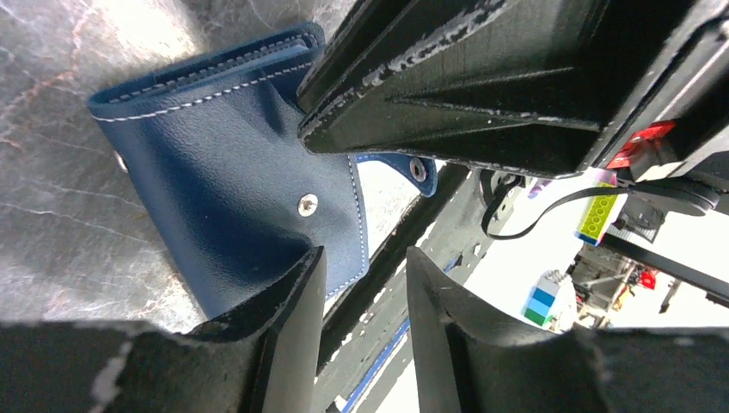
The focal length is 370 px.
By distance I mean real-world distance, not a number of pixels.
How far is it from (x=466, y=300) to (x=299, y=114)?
77mm

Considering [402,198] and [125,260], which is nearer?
[125,260]

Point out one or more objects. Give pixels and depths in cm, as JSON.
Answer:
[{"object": "card holder", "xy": [223, 172], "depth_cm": 11.1}]

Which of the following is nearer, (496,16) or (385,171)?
(496,16)

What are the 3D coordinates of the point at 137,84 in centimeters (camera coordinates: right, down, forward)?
(-6.1, -3.2, 9.6)

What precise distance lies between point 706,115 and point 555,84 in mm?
29

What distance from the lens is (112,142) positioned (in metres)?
0.094

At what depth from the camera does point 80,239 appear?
4.09 inches

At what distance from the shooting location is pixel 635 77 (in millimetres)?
66

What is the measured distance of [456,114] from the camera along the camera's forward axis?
0.325ft

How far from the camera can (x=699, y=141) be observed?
0.077m

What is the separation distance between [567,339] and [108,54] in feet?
0.371

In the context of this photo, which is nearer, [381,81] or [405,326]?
[381,81]

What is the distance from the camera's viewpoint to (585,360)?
0.106 ft

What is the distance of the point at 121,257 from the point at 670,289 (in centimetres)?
449.2

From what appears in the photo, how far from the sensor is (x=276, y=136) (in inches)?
4.67

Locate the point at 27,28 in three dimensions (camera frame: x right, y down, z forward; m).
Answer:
(-0.074, -0.039, 0.080)

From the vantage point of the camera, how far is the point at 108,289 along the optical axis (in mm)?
115
